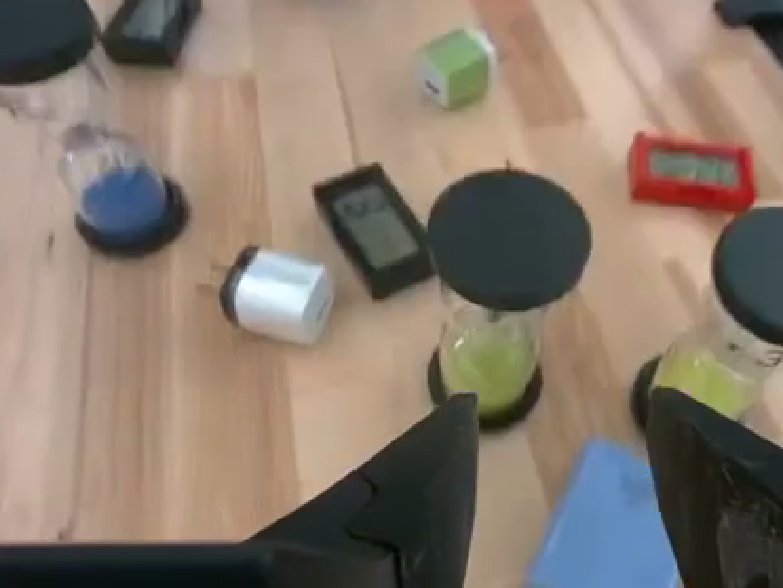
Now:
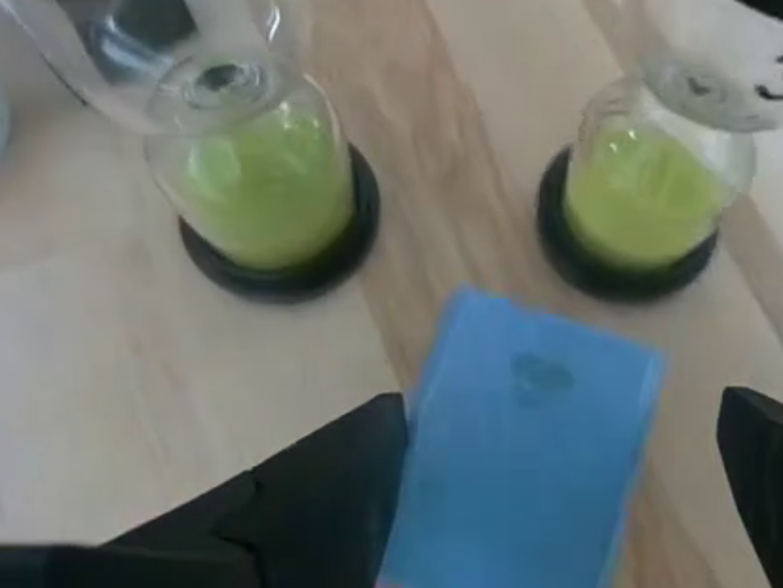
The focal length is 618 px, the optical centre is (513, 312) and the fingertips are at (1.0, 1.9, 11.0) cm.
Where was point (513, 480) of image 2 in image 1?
[616, 553]
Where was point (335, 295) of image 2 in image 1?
[510, 433]
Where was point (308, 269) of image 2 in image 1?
[502, 416]
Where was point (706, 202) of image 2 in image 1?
[734, 404]
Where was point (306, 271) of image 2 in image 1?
[500, 417]
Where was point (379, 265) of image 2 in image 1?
[536, 418]
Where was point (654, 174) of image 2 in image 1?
[707, 385]
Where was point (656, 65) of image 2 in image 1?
[712, 335]
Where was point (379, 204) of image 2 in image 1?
[539, 381]
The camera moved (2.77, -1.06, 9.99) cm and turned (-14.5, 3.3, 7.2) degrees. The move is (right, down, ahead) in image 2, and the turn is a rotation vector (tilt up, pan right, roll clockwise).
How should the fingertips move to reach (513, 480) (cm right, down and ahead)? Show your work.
In image 1: (616, 553)
Lens distortion: small
Without the rotation = (616, 553) rotated by (14.5, -3.3, -7.2) degrees = (593, 373)
Parallax in y = 373 - 480 = -107 px
Pixels from centre = 373 - 312 = 61 px
Depth = (focal length · move down - pixels from centre · move ahead) / parallax = (618 · (-1.06) - 61 · 9.99) / (-107) = (-655.08 - 609.39) / (-107) = -1264.47 / (-107) = 11.8 cm
Right of the camera = (x - centre x) · depth / focal length = (513 - 513) · 11.8 / 618 = 0.0 cm
Down from the camera = (y - centre y) · depth / focal length = (480 - 312) · 11.8 / 618 = 3.2 cm
From the fingertips = (right, down, depth) - fingertips = (0.0, 3.2, 11.8) - (1.0, 1.9, 11.0) = (-1.0, 1.3, 0.8) cm
If I closed now, would that point be between the fingertips? maybe
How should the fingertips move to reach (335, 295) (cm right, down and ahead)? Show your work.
In image 1: (510, 433)
Lens distortion: small
Without the rotation = (510, 433) rotated by (14.5, -3.3, -7.2) degrees = (480, 277)
Parallax in x = 480 - 335 = 145 px
Pixels from centre = 480 - 513 = -33 px
Depth = (focal length · move right - pixels from centre · move ahead) / parallax = (618 · 2.77 - (-33) · 9.99) / 145 = (1711.86 - (-329.67)) / 145 = 2041.53 / 145 = 14.1 cm
Right of the camera = (x - centre x) · depth / focal length = (335 - 513) · 14.1 / 618 = -4.1 cm
Down from the camera = (y - centre y) · depth / focal length = (295 - 312) · 14.1 / 618 = -0.4 cm
From the fingertips = (right, down, depth) - fingertips = (-4.1, -0.4, 14.1) - (1.0, 1.9, 11.0) = (-5.1, -2.3, 3.1) cm
If I closed now, would that point be between the fingertips? no
